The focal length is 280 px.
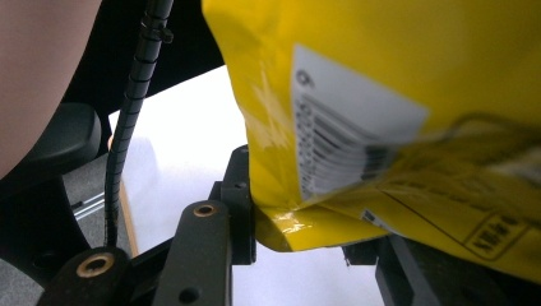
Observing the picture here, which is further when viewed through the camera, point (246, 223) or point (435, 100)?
point (246, 223)

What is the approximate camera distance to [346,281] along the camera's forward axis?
17.7cm

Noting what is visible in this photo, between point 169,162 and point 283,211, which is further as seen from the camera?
point 169,162

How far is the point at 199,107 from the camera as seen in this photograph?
1.088ft

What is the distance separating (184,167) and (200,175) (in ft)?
0.07

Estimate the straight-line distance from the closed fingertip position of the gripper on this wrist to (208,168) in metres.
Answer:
0.17

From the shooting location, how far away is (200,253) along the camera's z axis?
0.194 feet

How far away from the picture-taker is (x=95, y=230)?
3.347 feet

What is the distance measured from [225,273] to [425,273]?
4.0 cm

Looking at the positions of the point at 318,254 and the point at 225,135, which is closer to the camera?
the point at 318,254

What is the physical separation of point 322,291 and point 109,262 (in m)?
0.15

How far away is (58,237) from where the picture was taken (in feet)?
0.88

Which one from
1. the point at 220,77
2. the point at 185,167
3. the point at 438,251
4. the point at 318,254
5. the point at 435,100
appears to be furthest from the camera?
the point at 220,77

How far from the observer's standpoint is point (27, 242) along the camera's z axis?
0.25m

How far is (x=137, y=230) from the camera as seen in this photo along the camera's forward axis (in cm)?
23.4

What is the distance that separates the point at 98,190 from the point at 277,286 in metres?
1.20

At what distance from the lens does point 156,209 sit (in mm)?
244

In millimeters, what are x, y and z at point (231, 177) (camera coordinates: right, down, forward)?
(-12, 8, 90)

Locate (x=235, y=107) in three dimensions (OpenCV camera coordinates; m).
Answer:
(-0.040, -0.052, 0.319)

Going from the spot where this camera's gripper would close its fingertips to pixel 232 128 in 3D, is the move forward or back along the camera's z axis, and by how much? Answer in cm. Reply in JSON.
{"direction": "forward", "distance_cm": 18.5}

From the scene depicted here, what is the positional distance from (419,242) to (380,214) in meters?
0.01

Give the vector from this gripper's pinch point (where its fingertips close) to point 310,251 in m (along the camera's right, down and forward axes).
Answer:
(0.020, 0.063, 0.082)

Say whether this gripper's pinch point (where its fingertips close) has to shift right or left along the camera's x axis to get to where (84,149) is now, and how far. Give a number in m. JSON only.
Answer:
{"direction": "left", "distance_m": 0.151}

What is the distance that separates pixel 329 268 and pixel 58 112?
0.822 feet

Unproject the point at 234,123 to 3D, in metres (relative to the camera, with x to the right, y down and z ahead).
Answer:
(-0.039, -0.032, 0.302)

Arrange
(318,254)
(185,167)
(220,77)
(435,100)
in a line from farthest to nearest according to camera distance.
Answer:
(220,77), (185,167), (318,254), (435,100)

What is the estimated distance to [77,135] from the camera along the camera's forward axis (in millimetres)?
215
